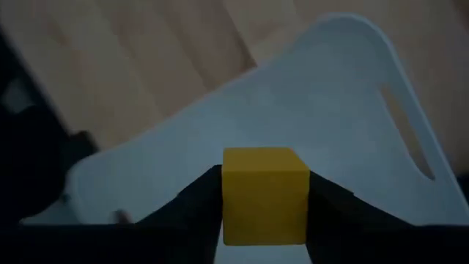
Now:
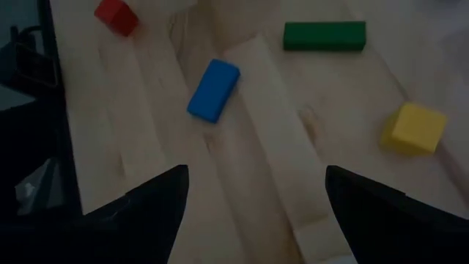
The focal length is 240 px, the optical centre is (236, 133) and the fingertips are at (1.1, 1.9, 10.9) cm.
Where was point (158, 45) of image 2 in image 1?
out of view
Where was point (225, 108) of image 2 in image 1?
out of view
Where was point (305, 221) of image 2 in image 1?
[259, 38]
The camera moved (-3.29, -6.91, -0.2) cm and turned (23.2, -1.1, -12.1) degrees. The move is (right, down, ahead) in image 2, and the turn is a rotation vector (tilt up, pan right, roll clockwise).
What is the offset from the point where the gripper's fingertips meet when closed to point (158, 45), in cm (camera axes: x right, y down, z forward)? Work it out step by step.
Match in image 1: out of view, so can't triangulate
Estimated depth ≈ 28.1 cm
Right of the camera = (x − centre x) × depth ÷ focal length = (158 − 236) × 28.1 ÷ 240 = -9.1 cm
Down from the camera = (y − centre y) × depth ÷ focal length = (45 − 133) × 28.1 ÷ 240 = -10.3 cm
Offset = (right, down, depth) − fingertips = (-9.1, -10.3, 28.1) − (1.1, 1.9, 10.9) = (-10.2, -12.2, 17.2) cm
If I closed now, would that point be between the fingertips? no
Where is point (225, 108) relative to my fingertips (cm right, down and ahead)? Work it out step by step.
Match in image 1: out of view, so can't triangulate
Estimated depth ≈ 24.4 cm
Right of the camera = (x − centre x) × depth ÷ focal length = (225 − 236) × 24.4 ÷ 240 = -1.1 cm
Down from the camera = (y − centre y) × depth ÷ focal length = (108 − 133) × 24.4 ÷ 240 = -2.5 cm
Offset = (right, down, depth) − fingertips = (-1.1, -2.5, 24.4) − (1.1, 1.9, 10.9) = (-2.2, -4.4, 13.5) cm
If I closed now, would that point be between the fingertips? no
